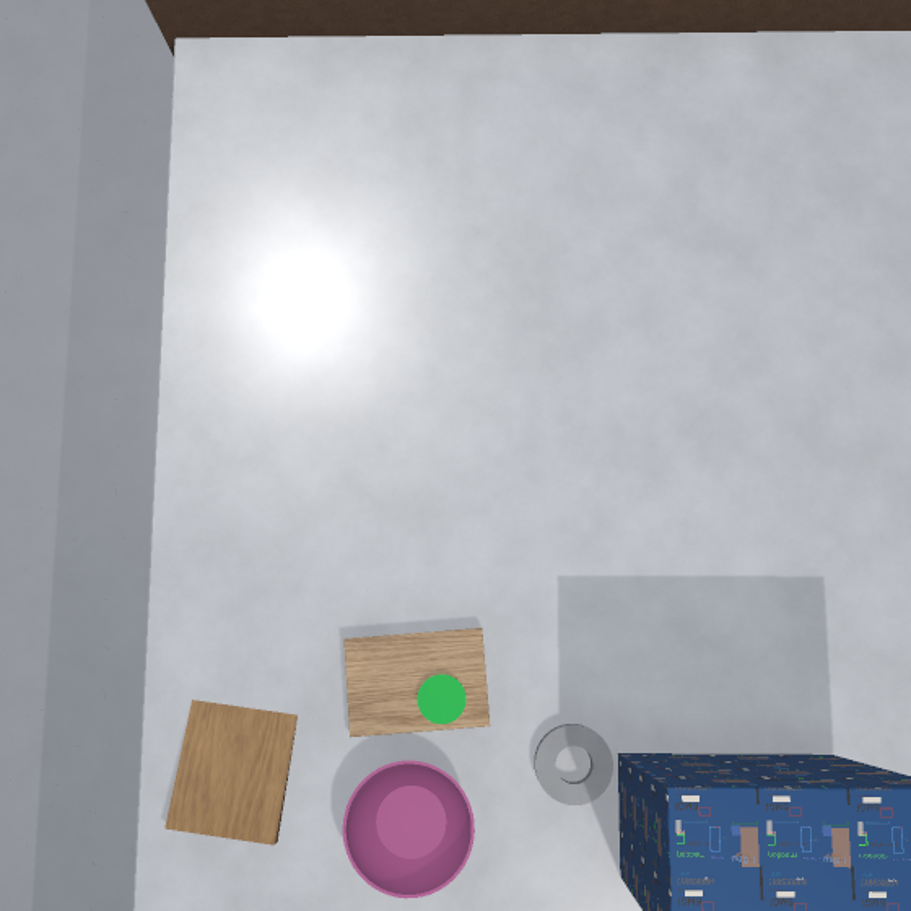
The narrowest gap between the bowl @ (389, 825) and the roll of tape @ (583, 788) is 6.4 cm.
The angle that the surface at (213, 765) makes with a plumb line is 82°.
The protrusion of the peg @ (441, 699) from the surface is 0.8 cm.
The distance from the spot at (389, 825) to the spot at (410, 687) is 12.0 cm.
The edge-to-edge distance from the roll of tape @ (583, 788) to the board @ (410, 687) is 4.5 cm.
